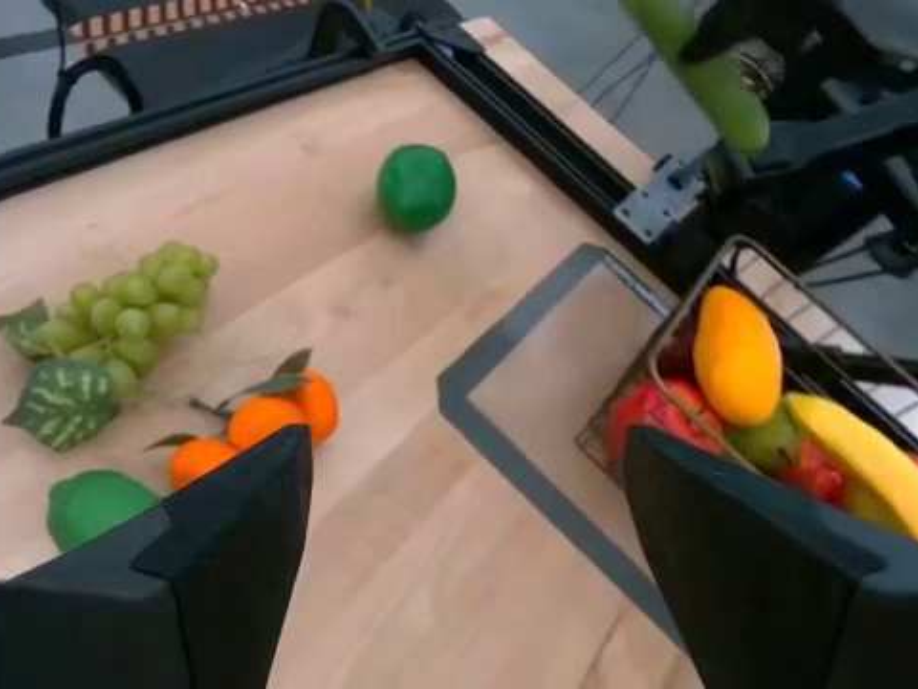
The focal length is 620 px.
Input: Working left-to-right across the frame, which of the pear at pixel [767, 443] and the lime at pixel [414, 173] gets handled last, the pear or the lime?
Output: the pear
Input: If the arm picks up the lime and sets it down on the pear, is its sideways motion in the image leftward?
Output: no
Input: If a horizontal line sweeps down the photo from its top edge, which would it touch first, the mango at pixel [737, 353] or the banana?
Output: the mango
Input: In a y-up frame laid over the photo, is the y component of the offset vector from the lime toward the mango negative or positive?
Output: negative
Input: To centre the mango in the frame, would a left or right pan of the camera help?
Output: right
